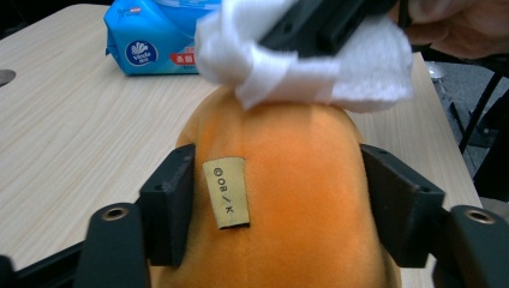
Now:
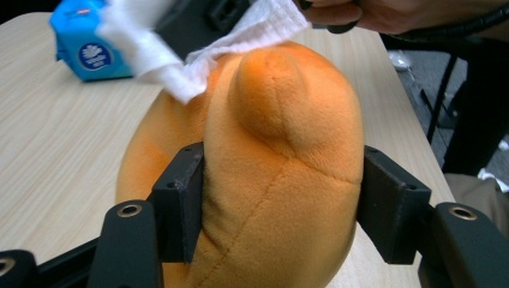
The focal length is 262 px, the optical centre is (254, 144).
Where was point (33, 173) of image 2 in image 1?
[82, 160]
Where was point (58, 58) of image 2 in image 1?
[107, 52]
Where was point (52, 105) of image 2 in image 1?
[99, 95]
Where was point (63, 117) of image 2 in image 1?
[108, 108]
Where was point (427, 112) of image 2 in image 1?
[456, 127]
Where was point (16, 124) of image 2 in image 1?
[67, 111]
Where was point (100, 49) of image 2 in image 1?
[146, 47]
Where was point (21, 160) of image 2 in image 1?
[71, 146]
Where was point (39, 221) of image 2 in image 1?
[88, 205]
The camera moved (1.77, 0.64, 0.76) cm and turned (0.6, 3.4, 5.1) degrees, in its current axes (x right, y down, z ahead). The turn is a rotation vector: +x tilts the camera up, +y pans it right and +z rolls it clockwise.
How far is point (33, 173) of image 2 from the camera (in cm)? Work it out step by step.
In image 1: (82, 160)
Lens distortion: small
Corrected for the turn = (82, 160) rotated by (-0.6, -3.4, -5.1) degrees = (61, 180)
Shift in x = 61 - 33 = 28 px
Pixels from centre = 61 - 254 = -193 px
Depth = (focal length * move right - pixels from centre * move ahead) / shift = (262 * 1.77 - (-193) * 0.76) / 28 = (463.74 - (-146.68)) / 28 = 610.42 / 28 = 21.8 cm
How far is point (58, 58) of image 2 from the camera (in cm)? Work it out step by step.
In image 1: (107, 52)
Lens distortion: small
Corrected for the turn = (107, 52) rotated by (-0.6, -3.4, -5.1) degrees = (79, 66)
Shift in x = 79 - 58 = 21 px
Pixels from centre = 79 - 254 = -175 px
Depth = (focal length * move right - pixels from centre * move ahead) / shift = (262 * 1.77 - (-175) * 0.76) / 21 = (463.74 - (-133)) / 21 = 596.74 / 21 = 28.4 cm
